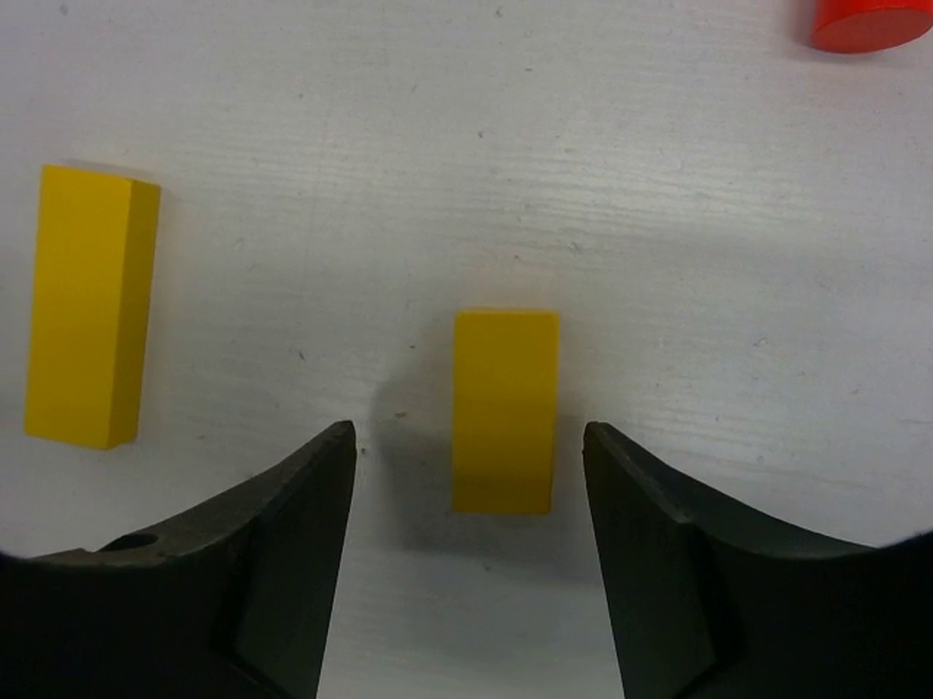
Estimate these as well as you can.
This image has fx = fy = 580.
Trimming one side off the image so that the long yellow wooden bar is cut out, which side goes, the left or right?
left
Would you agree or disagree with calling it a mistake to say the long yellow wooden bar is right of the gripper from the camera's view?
agree
